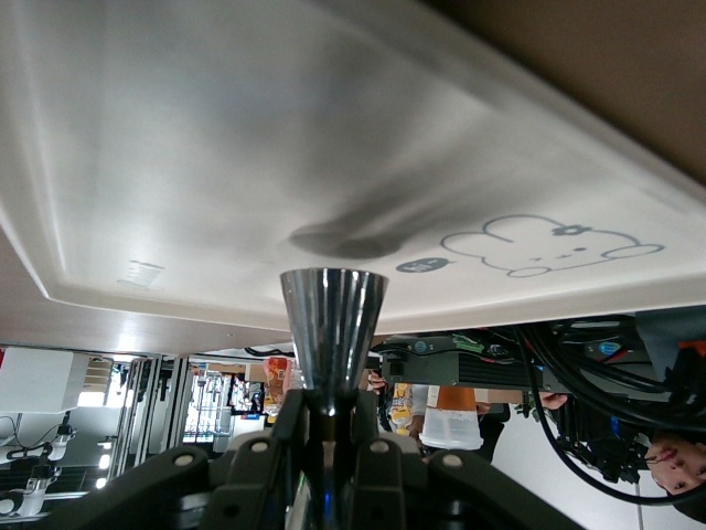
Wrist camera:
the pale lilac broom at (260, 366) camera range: Pale lilac broom not visible
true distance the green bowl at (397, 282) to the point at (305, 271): Not in the image
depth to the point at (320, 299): 5.5 in
